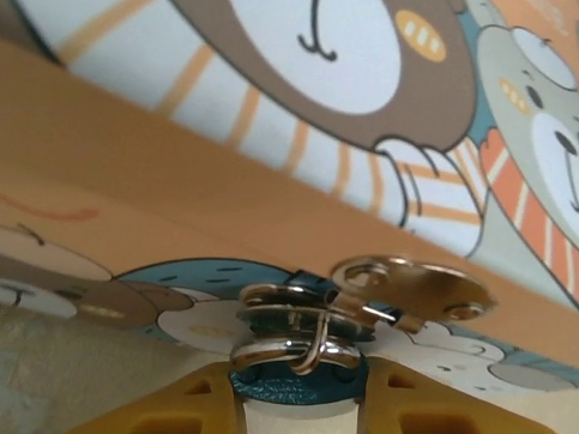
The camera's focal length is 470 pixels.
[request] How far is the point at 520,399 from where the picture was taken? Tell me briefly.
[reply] I'd say 185 mm.
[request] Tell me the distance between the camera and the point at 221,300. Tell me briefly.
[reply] I'd say 77 mm.
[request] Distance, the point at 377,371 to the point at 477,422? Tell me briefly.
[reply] Best guess: 21 mm.
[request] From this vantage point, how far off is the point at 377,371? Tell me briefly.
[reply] 84 mm, roughly.
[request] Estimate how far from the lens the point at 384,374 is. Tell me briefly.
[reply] 83 mm, roughly.
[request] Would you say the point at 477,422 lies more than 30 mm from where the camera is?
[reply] yes
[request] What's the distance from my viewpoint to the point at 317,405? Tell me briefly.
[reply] That's 78 mm.
